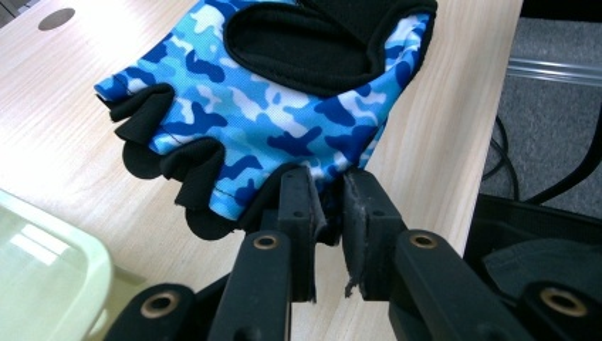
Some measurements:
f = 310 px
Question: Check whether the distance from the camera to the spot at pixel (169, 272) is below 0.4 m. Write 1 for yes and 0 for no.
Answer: 1

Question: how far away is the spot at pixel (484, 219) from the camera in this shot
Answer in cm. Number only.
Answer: 29.0

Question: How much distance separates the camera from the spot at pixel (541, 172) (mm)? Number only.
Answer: 851

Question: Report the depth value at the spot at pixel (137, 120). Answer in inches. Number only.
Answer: 3.5

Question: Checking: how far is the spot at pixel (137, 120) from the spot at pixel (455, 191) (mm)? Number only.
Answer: 166

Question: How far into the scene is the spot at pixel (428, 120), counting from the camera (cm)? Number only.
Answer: 20.8

